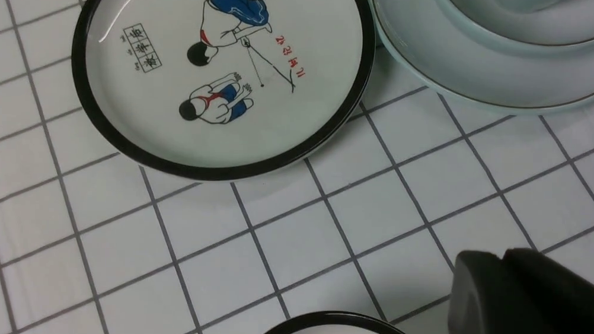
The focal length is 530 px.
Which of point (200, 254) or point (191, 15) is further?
point (191, 15)

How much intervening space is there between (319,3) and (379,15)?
43mm

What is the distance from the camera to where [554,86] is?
1.094ft

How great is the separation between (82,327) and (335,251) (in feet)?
0.48

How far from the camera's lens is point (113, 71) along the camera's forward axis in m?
0.34

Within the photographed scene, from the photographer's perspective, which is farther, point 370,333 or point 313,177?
point 313,177

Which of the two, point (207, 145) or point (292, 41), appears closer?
point (207, 145)

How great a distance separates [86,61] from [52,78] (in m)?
0.04

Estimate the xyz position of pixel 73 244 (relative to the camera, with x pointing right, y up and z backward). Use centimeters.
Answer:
(-13.1, -4.6, -31.5)

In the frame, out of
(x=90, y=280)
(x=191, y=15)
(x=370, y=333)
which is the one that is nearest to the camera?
(x=370, y=333)

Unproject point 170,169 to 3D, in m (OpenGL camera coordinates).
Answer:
(-0.073, -0.001, -0.306)

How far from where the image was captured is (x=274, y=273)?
307mm

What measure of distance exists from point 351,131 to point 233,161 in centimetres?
7.7

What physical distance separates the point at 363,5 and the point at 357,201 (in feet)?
0.41

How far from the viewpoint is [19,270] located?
31.0 centimetres

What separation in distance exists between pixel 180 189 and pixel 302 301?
0.10 metres

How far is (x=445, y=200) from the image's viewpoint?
32.0cm

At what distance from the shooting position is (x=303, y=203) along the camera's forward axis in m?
0.32

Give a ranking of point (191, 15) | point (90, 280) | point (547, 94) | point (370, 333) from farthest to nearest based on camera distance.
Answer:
point (191, 15) > point (547, 94) > point (90, 280) > point (370, 333)

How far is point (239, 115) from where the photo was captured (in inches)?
13.21

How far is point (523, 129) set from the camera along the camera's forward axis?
1.098 ft

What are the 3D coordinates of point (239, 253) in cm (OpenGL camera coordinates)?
(-3.3, -5.0, -31.1)

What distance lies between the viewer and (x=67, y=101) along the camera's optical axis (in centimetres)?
34.7
